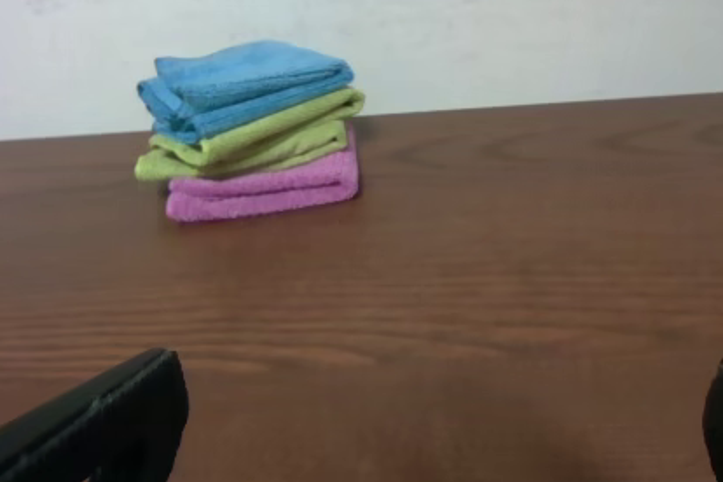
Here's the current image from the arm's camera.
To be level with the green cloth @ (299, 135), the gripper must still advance 38.0 cm.
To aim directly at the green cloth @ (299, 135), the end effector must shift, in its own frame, down.
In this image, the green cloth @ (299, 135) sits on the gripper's left.
